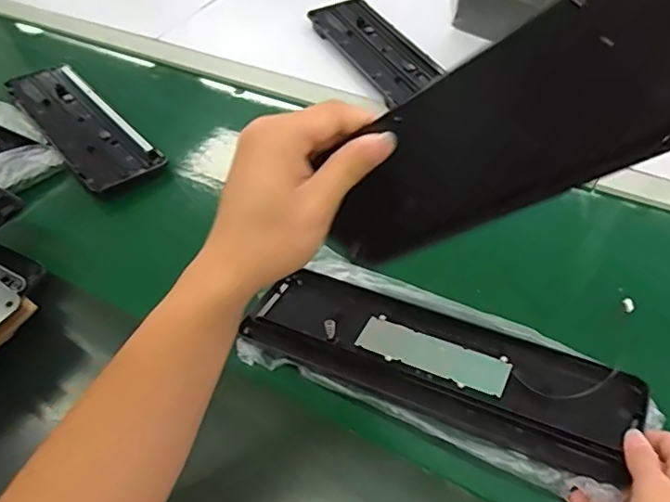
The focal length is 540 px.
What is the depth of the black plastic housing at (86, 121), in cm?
77.9
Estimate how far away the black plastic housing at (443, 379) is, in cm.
49.5
